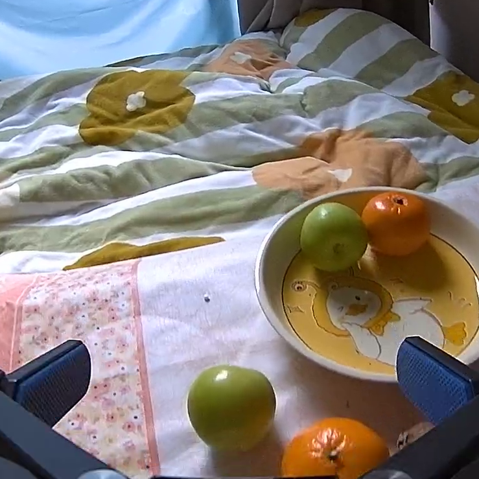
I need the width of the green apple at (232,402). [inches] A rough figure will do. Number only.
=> 2
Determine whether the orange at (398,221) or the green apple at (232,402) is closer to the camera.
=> green apple
